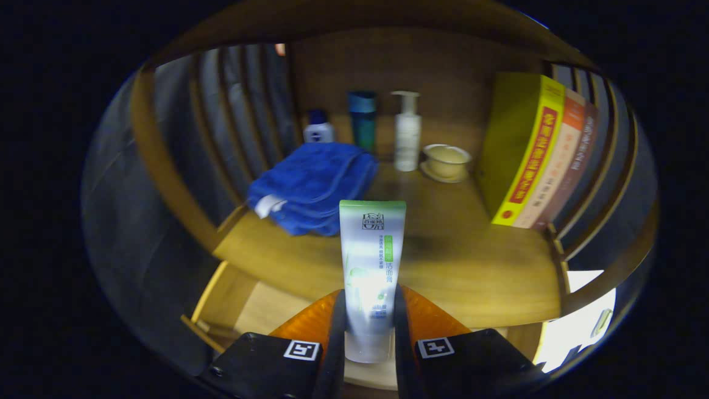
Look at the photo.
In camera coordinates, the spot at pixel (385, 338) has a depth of 10.0 centimetres.
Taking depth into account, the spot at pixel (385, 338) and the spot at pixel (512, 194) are 26.3 centimetres apart.
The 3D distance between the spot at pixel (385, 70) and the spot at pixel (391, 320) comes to 44.7 centimetres.
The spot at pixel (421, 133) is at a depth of 39.6 centimetres.
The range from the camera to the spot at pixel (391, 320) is 10.1 centimetres.
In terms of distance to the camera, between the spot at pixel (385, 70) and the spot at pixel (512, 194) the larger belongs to the spot at pixel (385, 70).
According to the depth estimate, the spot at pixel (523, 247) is 21.2 centimetres from the camera.
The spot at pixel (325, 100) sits 40.9 centimetres from the camera.
